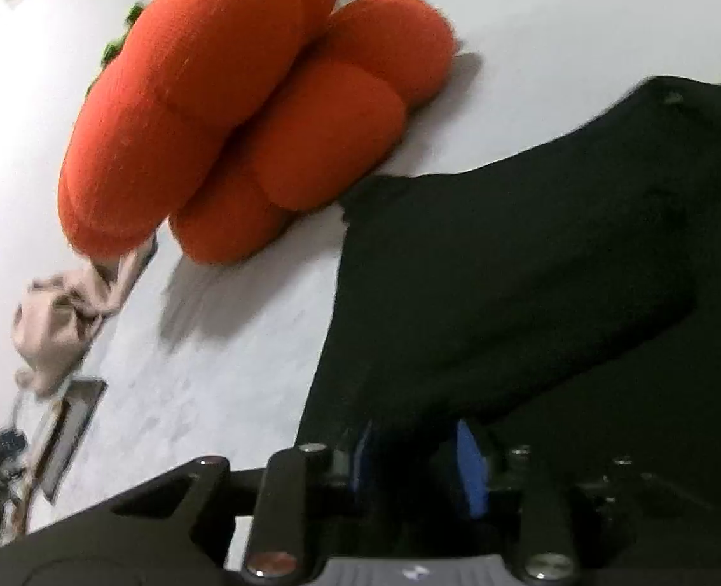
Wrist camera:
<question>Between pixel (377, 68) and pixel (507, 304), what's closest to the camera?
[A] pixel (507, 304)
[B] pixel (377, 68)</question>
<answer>[A]</answer>
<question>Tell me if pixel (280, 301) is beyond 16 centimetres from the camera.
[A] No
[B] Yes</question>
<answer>[B]</answer>
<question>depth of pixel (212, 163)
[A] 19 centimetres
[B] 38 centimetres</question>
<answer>[B]</answer>
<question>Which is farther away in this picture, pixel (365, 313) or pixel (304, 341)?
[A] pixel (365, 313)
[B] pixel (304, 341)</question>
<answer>[B]</answer>
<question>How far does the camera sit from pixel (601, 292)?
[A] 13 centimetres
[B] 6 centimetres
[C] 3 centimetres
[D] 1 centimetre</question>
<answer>[A]</answer>
